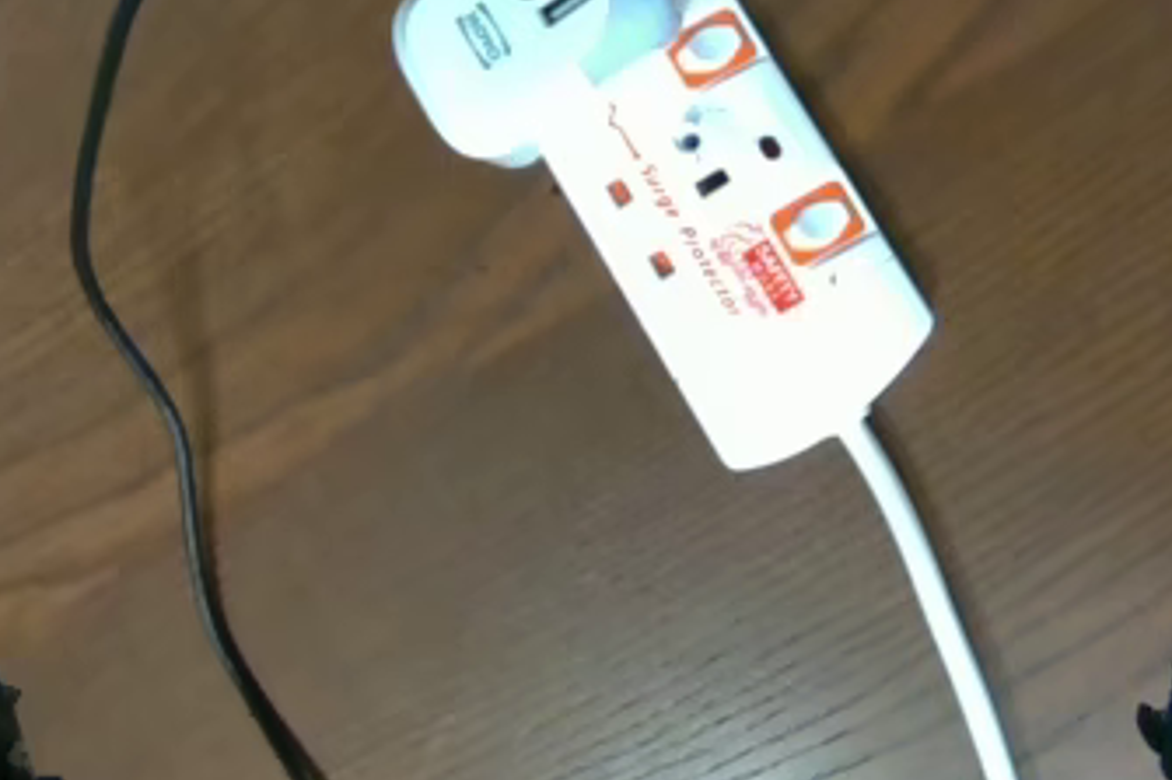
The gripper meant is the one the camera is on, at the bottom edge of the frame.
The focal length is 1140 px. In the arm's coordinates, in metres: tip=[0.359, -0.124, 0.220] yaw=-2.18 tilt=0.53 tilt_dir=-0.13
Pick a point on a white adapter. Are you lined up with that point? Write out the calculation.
White adapter: pixel (610, 75)
Going straight down, the gripper lands at: (774, 490)
Gap right in the image: about -0.036 m
Gap up in the image: about 0.105 m
Image right, in the arm's axes = (cos(yaw), sin(yaw)) = (cos(-2.18), sin(-2.18)) = (-0.572, -0.820)
Image up, in the arm's axes = (-sin(yaw), cos(yaw)) = (0.820, -0.572)
Move = gap right * image right + gap up * image up = -0.036 * (-0.572, -0.820) + 0.105 * (0.820, -0.572) = (0.107, -0.031) m
New position = tip + move = (0.359, -0.124) + (0.107, -0.031) = (0.466, -0.155) m
Distance to move = sqrt(0.107^2 + (-0.031)^2) = 0.111 m
Lined up (within 0.02 m)? 0.111 >= 0.02, so no
